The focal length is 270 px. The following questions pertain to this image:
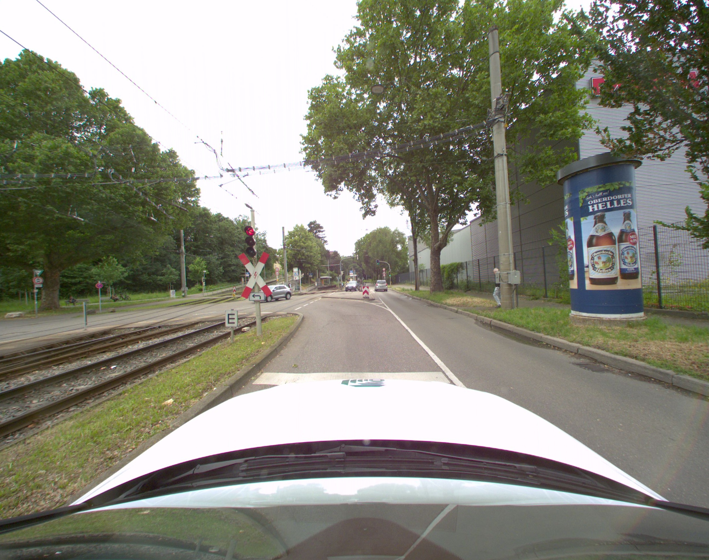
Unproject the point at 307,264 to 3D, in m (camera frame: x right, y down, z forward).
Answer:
(-11.63, -3.12, 58.83)

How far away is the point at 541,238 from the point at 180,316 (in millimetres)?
23345

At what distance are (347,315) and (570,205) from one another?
28.0 ft

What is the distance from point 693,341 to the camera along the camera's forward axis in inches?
184

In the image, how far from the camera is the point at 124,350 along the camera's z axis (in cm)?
770

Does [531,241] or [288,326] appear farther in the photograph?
[531,241]

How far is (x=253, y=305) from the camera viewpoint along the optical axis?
2234 cm

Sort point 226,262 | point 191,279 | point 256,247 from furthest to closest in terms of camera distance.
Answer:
point 256,247
point 226,262
point 191,279

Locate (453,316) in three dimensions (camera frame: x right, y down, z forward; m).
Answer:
(3.89, 1.57, 11.02)

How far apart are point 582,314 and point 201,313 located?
18891mm

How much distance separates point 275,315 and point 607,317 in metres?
12.0

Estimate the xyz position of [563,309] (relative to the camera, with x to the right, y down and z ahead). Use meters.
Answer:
(6.69, 1.01, 8.72)

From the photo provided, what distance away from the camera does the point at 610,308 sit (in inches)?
253

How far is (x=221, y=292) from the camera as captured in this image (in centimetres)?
5028

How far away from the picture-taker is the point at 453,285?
88.6 ft

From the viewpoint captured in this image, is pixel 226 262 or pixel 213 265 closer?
pixel 213 265

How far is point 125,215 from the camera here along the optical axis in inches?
891

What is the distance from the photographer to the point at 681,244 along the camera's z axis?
13982 millimetres

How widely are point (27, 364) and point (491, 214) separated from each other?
61.3 feet

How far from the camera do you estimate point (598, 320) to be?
6532 millimetres

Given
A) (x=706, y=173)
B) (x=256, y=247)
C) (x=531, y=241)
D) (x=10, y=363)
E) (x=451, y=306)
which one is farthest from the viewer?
(x=256, y=247)

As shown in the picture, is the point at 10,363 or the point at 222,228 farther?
the point at 222,228

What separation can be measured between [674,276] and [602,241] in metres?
13.1
